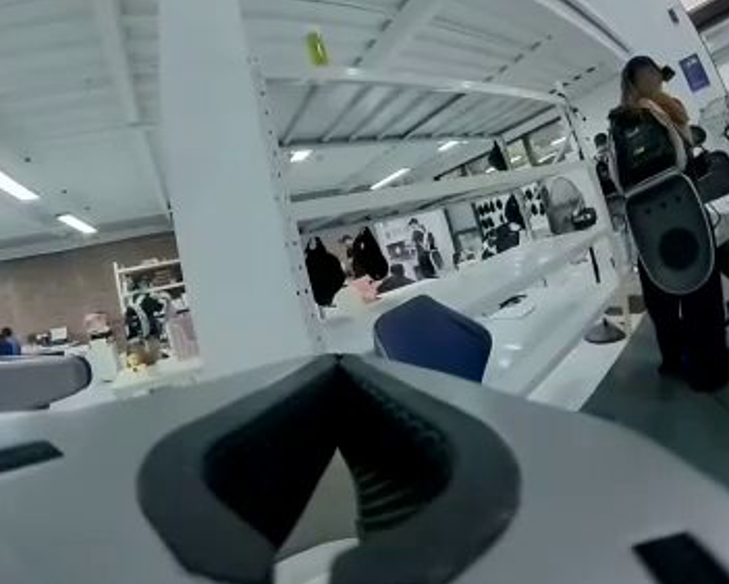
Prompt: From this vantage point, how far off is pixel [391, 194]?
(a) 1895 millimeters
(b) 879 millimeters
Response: b

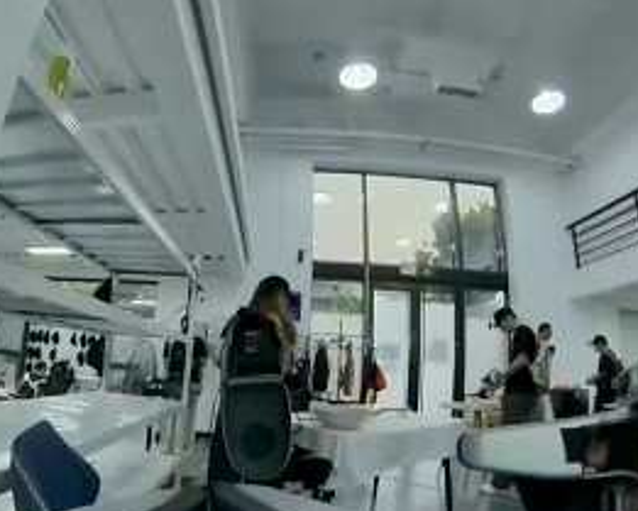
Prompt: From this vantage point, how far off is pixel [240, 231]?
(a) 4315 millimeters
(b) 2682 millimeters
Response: a

